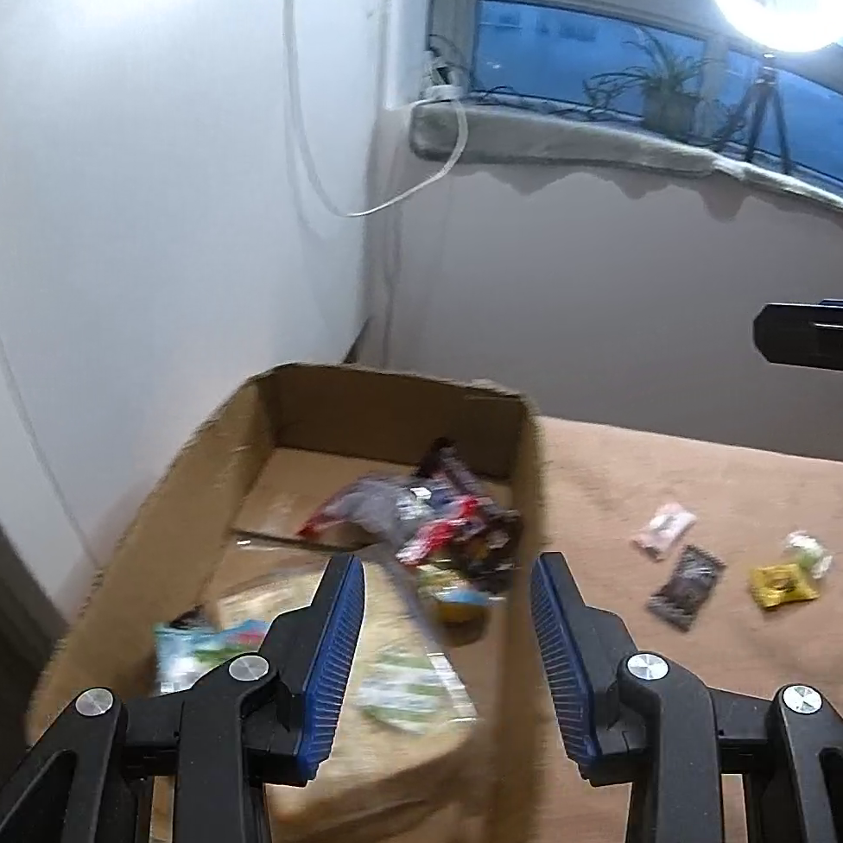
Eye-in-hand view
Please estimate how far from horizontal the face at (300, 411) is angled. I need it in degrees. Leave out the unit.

82

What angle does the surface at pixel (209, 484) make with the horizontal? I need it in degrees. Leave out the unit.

78

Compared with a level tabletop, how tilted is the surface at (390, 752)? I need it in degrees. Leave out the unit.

5

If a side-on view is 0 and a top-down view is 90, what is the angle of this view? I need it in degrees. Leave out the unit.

37

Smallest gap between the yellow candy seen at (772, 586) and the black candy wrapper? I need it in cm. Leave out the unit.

2.2

